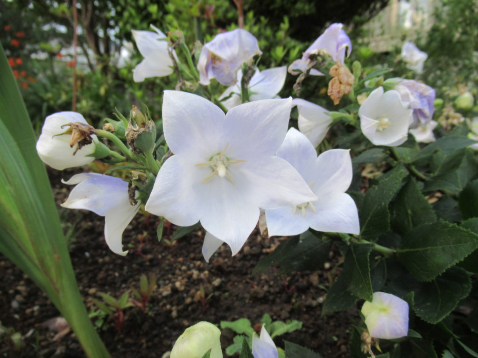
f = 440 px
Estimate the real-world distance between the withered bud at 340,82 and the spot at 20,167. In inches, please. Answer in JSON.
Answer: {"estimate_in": 6.7}
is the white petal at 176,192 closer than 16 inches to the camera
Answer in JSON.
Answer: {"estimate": true}
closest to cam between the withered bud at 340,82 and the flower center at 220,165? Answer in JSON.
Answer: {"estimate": "flower center"}
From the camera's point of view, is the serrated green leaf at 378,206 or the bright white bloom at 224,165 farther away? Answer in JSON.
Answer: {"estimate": "serrated green leaf"}
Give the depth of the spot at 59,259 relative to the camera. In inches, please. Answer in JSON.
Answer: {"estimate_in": 9.4}
